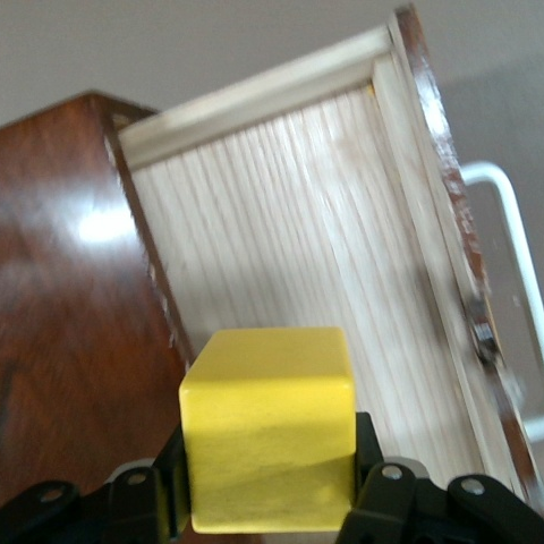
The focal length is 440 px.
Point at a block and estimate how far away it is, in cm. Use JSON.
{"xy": [269, 393], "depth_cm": 12.7}
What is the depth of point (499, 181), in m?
0.236
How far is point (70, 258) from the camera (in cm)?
20.7
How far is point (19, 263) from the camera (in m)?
0.210
